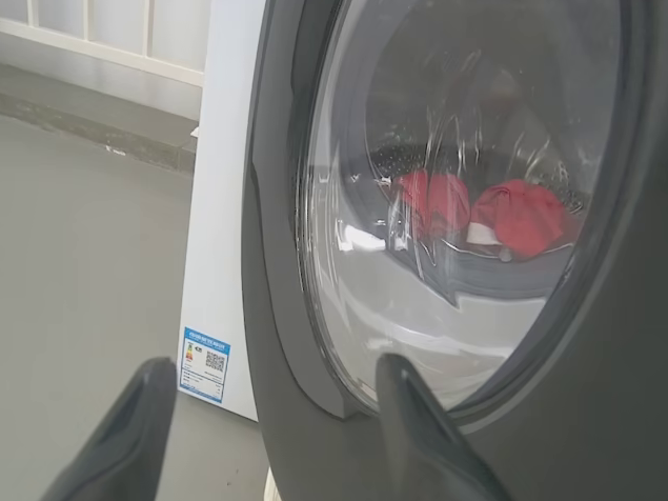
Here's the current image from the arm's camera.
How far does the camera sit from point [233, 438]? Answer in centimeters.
Somewhere near 69.2 cm.
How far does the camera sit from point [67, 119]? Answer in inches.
Around 59.3 in.
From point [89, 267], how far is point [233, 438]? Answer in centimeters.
It comes to 50.2 cm.
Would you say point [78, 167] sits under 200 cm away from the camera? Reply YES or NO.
YES
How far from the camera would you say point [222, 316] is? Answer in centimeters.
I'd estimate 63.6 cm.
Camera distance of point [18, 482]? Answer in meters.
Close to 0.544 m.
